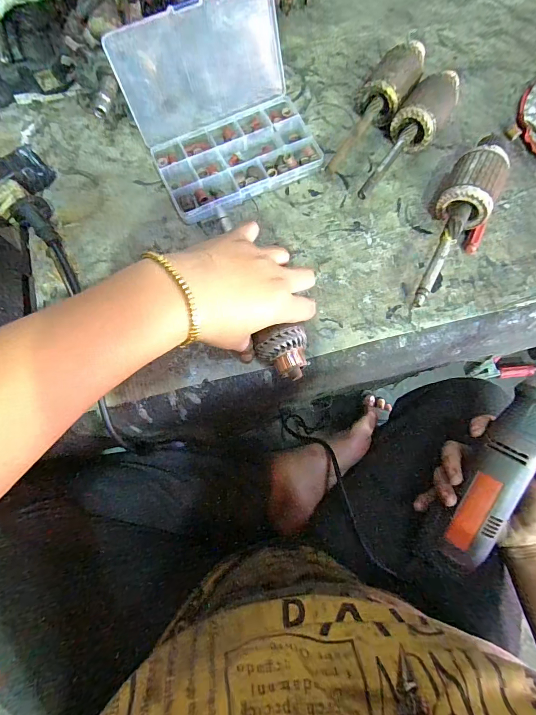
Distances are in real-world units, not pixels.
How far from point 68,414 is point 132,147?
34.3 cm

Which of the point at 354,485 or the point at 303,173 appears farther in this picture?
the point at 354,485

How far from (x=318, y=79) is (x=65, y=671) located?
70.1 cm

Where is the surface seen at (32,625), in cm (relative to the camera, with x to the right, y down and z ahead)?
(-22.2, 25.3, 32.8)

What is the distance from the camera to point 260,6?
34.6 cm

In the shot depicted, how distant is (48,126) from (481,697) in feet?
2.050

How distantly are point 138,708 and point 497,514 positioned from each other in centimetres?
29.6

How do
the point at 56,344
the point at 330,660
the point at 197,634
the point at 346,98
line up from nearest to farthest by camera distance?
1. the point at 56,344
2. the point at 330,660
3. the point at 197,634
4. the point at 346,98

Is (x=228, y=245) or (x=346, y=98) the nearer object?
(x=228, y=245)

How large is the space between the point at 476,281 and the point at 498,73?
0.292 metres

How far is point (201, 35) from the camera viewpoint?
34.6 cm

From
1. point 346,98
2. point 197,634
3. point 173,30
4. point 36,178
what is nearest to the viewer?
point 197,634

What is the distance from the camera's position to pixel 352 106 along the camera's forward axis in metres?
0.423

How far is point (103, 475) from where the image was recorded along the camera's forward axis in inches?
16.06

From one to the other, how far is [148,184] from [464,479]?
17.53 inches

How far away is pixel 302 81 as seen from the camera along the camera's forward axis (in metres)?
0.430

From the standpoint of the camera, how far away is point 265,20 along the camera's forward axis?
355mm

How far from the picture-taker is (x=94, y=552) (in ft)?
1.255

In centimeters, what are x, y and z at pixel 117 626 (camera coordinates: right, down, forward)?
(-16.0, 28.6, 37.0)

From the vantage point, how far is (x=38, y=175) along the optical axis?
37.3cm

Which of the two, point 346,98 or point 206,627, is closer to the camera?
point 206,627

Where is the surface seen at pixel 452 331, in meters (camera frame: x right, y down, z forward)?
(0.189, -0.027, 0.357)

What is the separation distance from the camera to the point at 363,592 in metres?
0.296
